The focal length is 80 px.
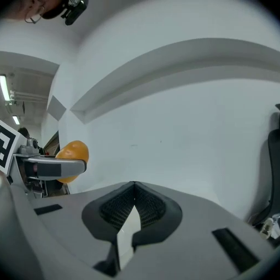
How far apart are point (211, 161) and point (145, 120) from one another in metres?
0.423

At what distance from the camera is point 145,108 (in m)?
0.474

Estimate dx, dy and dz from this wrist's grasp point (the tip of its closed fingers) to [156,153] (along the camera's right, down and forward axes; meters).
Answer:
(0.103, 0.023, 0.360)

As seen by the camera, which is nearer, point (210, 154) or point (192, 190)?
point (210, 154)

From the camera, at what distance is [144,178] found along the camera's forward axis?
50.5 centimetres

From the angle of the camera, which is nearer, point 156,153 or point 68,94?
point 156,153

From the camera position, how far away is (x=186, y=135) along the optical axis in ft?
1.280

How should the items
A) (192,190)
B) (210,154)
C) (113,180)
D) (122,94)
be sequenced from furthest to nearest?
1. (113,180)
2. (122,94)
3. (192,190)
4. (210,154)

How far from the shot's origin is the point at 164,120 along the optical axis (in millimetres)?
434

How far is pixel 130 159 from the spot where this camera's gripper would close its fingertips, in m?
0.447

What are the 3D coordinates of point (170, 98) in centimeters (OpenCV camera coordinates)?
(16.5, -22.7, 40.9)

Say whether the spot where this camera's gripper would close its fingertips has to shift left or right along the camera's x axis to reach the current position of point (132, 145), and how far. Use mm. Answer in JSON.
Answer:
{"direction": "left", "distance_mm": 41}

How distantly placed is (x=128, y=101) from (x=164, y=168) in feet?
1.564

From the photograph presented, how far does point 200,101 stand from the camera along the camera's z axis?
34.3 cm

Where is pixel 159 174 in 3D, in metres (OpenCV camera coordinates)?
(0.115, 0.201, 0.462)

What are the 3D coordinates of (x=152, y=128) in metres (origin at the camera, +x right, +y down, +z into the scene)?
(0.073, -0.067, 0.465)

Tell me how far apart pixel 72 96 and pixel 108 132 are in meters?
0.532

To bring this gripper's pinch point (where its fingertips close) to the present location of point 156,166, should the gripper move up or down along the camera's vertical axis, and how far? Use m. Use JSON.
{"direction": "down", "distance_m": 0.102}

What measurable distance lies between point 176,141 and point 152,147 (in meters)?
0.138

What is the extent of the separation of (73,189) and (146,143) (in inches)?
34.50

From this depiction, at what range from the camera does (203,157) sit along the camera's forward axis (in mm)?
357

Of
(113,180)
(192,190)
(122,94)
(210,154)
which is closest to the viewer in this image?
(210,154)

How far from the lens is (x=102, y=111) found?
631 mm

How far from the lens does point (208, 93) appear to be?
1.058ft

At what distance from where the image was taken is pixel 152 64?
0.370 metres

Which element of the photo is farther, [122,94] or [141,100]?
[122,94]

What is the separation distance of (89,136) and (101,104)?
33.5 cm
